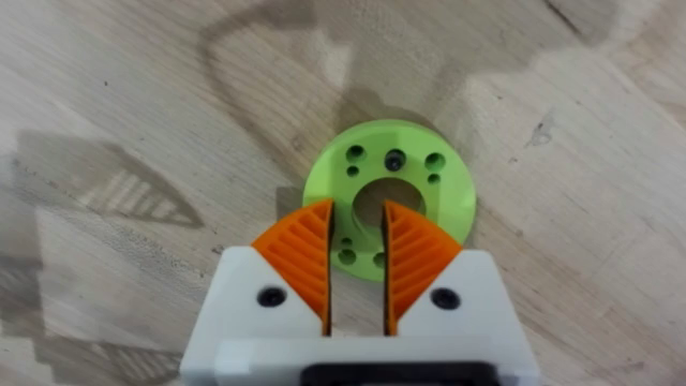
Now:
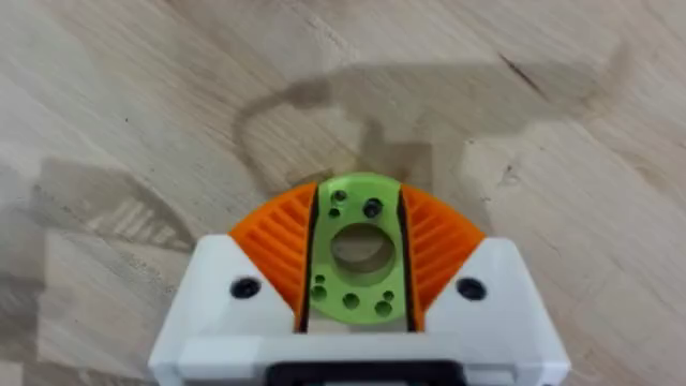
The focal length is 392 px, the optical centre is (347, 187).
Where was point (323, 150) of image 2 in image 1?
[332, 111]
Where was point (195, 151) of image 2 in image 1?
[188, 117]
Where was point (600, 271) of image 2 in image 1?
[629, 232]
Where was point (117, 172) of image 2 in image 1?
[103, 142]
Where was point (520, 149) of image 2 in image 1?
[553, 104]
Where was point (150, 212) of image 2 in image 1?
[146, 186]
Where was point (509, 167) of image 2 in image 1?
[540, 125]
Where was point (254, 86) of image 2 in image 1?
[250, 38]
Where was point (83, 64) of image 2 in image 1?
[45, 18]
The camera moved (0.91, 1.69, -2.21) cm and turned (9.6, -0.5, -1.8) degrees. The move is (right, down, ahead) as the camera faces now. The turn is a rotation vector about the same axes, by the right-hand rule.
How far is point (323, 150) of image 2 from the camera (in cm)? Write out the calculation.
Same point in image 1: (332, 111)
Lens distortion: small
Without the rotation = (332, 111) rotated by (-9.6, 0.5, 1.8) degrees = (337, 177)
Shift in y = 177 - 150 = 27 px
Pixels from centre = 177 - 187 = -10 px
Depth = (focal length × move down - pixels from centre × move ahead) / shift = (392 × 1.69 - (-10) × (-2.21)) / 27 = (662.48 - 22.1) / 27 = 640.38 / 27 = 23.7 cm
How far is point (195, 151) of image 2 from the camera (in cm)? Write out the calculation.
Same point in image 1: (188, 117)
Lens distortion: small
Without the rotation = (188, 117) rotated by (-9.6, 0.5, 1.8) degrees = (196, 179)
Shift in y = 179 - 151 = 28 px
Pixels from centre = 179 - 187 = -8 px
Depth = (focal length × move down - pixels from centre × move ahead) / shift = (392 × 1.69 - (-8) × (-2.21)) / 28 = (662.48 - 17.68) / 28 = 644.8 / 28 = 23.0 cm
